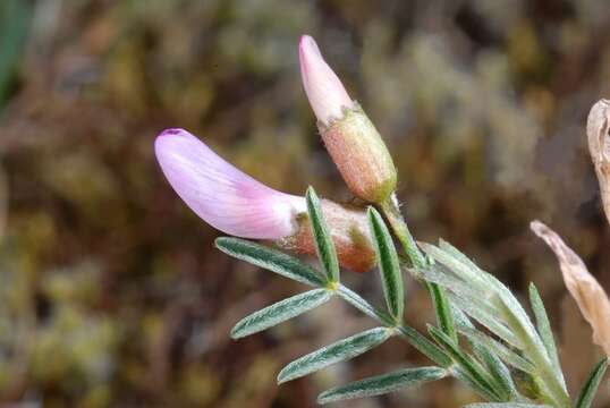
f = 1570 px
Measured in 3D, the distance from the unopened flower bud at (254, 202) to the plant stem at (403, 231) is 12 mm.
From one end to the other, the unopened flower bud at (254, 202) is roughly 17 mm.
Along the camera's viewing axis, the plant stem at (403, 231) is 105 mm out.
